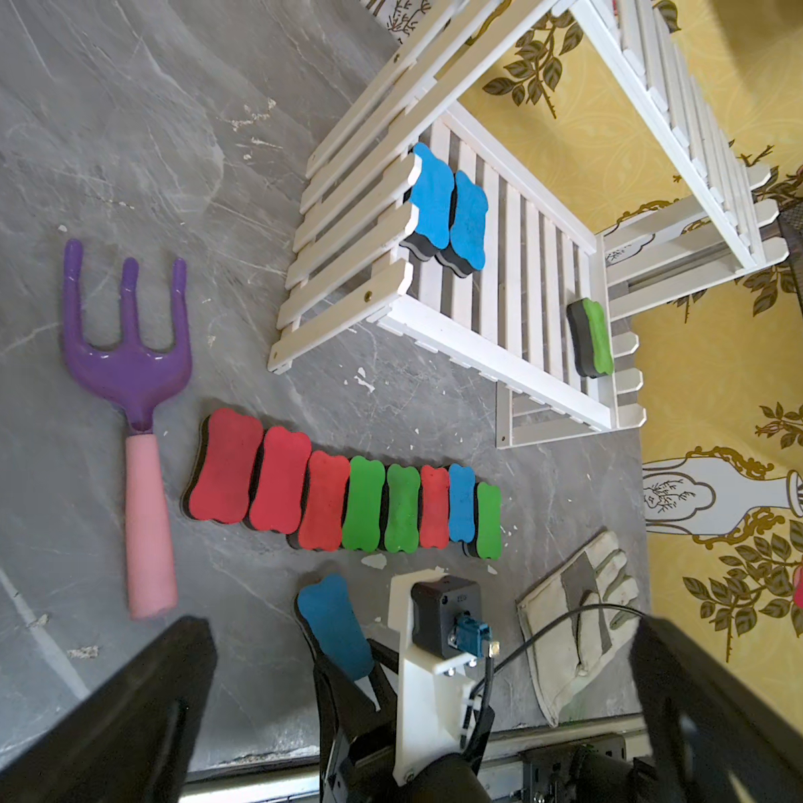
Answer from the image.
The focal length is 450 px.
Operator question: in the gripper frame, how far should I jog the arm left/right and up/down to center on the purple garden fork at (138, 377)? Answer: Left: 18.1 centimeters; down: 3.8 centimeters.
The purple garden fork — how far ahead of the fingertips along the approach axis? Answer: 20.3 centimeters.
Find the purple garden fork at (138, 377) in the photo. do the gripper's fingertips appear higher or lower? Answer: Lower.
